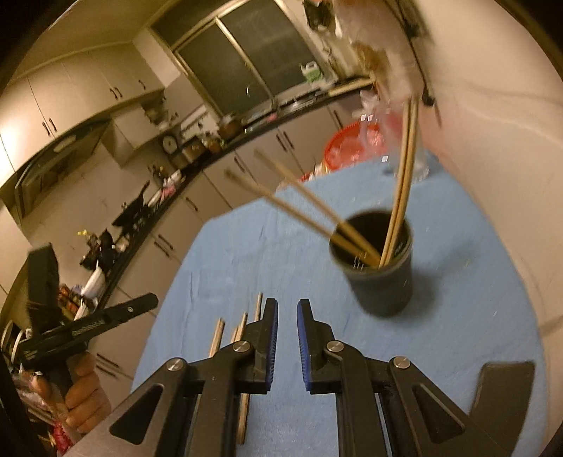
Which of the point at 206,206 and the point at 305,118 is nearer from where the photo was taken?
the point at 305,118

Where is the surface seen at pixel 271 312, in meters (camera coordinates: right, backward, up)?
(-0.007, -0.106, -0.033)

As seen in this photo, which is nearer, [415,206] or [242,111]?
[415,206]

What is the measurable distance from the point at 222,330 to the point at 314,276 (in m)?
0.18

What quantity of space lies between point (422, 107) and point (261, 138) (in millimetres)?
1105

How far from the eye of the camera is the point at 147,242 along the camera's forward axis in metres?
1.06

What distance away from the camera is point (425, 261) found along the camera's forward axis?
24.0 cm

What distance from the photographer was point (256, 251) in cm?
44.0

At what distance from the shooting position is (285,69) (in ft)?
4.66

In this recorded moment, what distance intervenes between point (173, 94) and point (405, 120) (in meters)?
2.32

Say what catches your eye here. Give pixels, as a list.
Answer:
- clear glass mug (420, 168)

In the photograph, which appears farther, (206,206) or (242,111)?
(242,111)

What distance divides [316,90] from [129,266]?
1842mm

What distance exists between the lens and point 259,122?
1.64 meters

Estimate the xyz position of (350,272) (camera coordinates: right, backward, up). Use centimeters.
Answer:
(5.7, -18.0, -2.1)

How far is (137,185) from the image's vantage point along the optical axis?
1522mm

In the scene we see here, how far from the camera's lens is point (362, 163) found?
1.572 feet

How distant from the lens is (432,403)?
0.140ft
